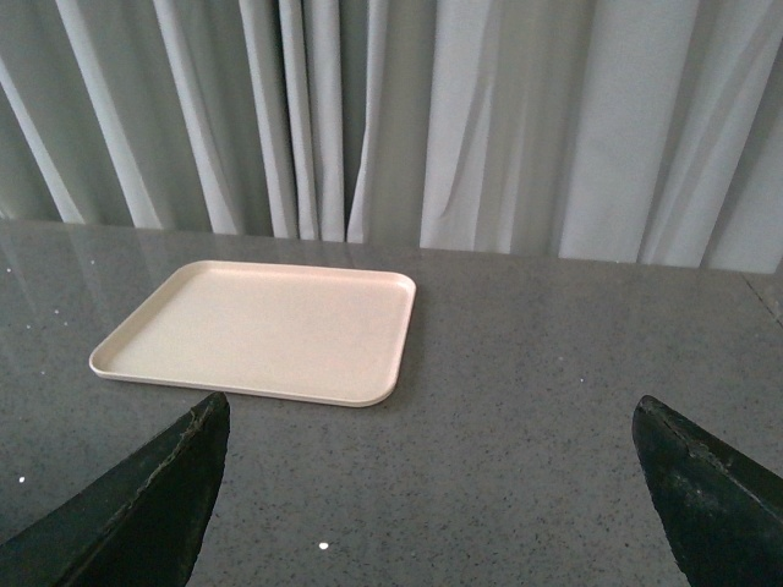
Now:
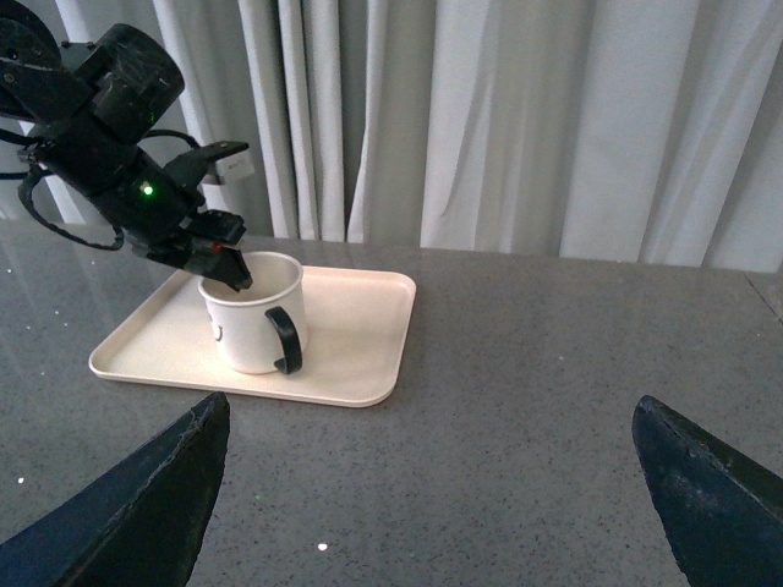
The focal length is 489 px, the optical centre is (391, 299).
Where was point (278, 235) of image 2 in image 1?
[278, 235]
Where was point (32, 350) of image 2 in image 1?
[32, 349]
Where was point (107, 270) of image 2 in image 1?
[106, 270]
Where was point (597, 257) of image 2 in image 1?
[596, 257]
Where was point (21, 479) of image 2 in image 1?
[22, 479]
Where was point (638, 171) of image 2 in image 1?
[636, 172]
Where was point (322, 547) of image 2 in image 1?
[323, 546]
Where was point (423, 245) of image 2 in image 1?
[423, 245]
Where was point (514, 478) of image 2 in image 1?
[514, 478]
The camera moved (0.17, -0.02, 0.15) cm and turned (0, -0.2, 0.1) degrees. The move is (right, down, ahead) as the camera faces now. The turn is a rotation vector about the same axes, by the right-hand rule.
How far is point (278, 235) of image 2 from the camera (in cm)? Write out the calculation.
Same point in image 1: (278, 235)
Lens distortion: small
Corrected for the turn = (278, 235) rotated by (0, 0.2, -0.1) degrees = (280, 235)
Shift in x = 280 − 278 = 2 px, too small to triangulate
Estimated depth ≈ 73.5 cm
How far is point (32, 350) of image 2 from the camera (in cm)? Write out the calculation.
Same point in image 1: (32, 349)
Lens distortion: small
Corrected for the turn = (32, 349) rotated by (0, 0.2, -0.1) degrees = (35, 349)
Shift in x = 35 − 32 = 3 px, too small to triangulate
Estimated depth ≈ 50.9 cm
